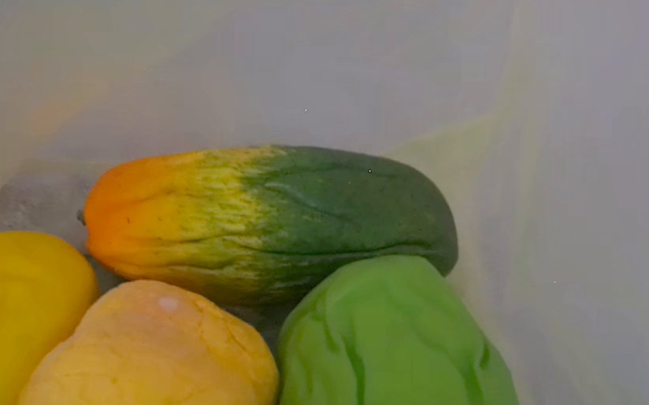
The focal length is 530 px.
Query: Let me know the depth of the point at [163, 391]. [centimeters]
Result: ~12 cm
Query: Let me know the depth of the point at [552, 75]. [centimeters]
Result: ~29 cm
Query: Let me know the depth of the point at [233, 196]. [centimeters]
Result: ~17 cm
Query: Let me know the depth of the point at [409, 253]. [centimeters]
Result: ~18 cm
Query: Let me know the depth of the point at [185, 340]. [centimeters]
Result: ~14 cm
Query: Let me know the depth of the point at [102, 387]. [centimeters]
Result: ~12 cm
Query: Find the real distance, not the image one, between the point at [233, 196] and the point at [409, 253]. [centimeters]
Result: ~6 cm
